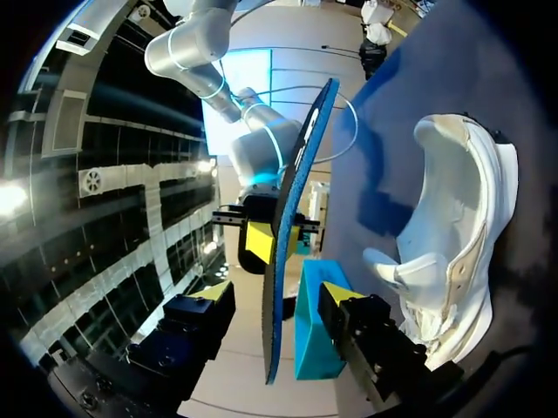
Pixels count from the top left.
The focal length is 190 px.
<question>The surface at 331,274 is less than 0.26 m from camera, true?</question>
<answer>No.</answer>
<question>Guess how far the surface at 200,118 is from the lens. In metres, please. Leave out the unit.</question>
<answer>5.13</answer>
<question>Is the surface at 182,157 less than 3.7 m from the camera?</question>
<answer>No.</answer>
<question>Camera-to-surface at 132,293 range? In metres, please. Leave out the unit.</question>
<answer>3.03</answer>
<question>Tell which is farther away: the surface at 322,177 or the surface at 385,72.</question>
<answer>surface at 322,177</answer>
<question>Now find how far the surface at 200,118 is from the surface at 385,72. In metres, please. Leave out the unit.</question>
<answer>6.25</answer>
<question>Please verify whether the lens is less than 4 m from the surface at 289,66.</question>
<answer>Yes.</answer>
